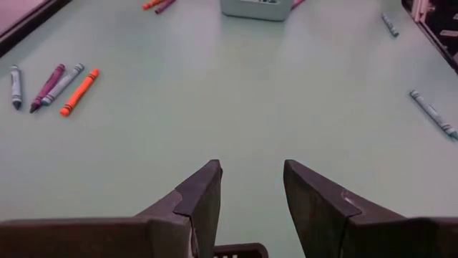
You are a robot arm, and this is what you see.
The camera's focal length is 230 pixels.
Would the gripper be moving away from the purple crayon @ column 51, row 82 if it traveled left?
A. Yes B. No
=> B.
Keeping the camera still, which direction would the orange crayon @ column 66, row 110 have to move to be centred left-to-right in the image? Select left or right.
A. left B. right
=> B.
